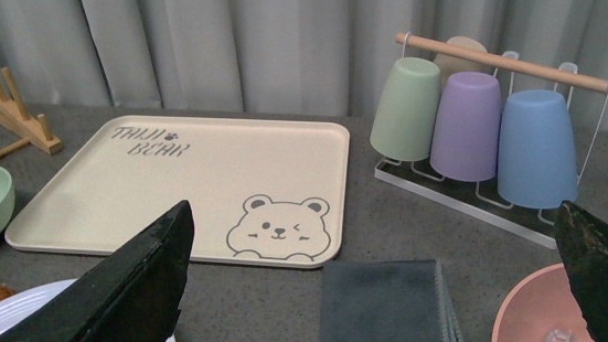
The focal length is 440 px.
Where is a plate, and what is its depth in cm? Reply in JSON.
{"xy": [8, 312], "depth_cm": 37.8}
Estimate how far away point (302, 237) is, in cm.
48.6
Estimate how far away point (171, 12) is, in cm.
63.8
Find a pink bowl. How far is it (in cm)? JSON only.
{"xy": [545, 329], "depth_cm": 34.6}
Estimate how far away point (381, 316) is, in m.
0.396
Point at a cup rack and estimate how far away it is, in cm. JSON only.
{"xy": [452, 194], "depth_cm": 53.4}
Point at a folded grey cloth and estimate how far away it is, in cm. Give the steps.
Location: (377, 317)
Edges: (321, 316), (456, 316)
Span in the image = 456 − 321 = 135 px
True span ≈ 12.1 cm
Depth = focal length × true span ÷ span in the image = 440 × 12.1 ÷ 135 = 39.4 cm
